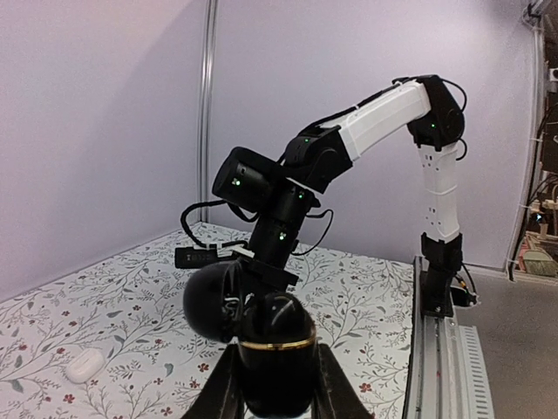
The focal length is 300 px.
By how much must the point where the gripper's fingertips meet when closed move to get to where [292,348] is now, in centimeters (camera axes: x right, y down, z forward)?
(0.4, -1.6, -2.6)

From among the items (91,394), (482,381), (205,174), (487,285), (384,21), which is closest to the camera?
(91,394)

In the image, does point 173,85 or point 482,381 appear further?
point 173,85

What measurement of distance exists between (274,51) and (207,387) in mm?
936

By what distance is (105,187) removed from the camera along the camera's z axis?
2.201 ft

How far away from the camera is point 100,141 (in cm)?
63.3

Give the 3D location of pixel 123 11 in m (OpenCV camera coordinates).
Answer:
(-0.397, -0.502, 0.588)

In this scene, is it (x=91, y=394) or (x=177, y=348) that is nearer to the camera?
(x=91, y=394)

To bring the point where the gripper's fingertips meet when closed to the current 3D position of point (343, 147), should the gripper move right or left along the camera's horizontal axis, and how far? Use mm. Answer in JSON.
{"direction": "right", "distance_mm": 84}

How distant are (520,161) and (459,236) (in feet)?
1.21

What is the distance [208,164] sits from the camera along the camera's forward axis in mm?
1026

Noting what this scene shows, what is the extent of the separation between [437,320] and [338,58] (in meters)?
0.71

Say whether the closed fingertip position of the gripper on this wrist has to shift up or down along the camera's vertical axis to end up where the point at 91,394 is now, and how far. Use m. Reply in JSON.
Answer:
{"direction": "down", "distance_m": 0.193}

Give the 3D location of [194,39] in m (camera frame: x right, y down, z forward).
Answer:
(-0.271, -0.551, 0.861)

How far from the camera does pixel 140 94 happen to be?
720 mm

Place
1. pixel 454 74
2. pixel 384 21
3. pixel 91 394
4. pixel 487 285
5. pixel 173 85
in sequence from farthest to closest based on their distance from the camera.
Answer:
pixel 173 85, pixel 384 21, pixel 454 74, pixel 487 285, pixel 91 394

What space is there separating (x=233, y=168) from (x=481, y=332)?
52.7cm

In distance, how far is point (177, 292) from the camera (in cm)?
56.0

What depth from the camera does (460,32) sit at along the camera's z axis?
0.60 meters

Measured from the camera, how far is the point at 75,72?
20.59 inches

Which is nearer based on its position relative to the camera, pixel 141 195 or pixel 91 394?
pixel 91 394

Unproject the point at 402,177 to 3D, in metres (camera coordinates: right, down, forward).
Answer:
(0.346, -0.076, 0.765)

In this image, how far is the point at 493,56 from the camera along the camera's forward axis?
0.58 meters

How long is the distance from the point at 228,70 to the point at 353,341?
87.4 cm

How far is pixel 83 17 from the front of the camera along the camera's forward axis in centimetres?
49.4

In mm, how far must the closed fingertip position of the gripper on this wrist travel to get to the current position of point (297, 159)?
285

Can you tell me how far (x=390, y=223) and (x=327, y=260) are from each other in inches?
8.58
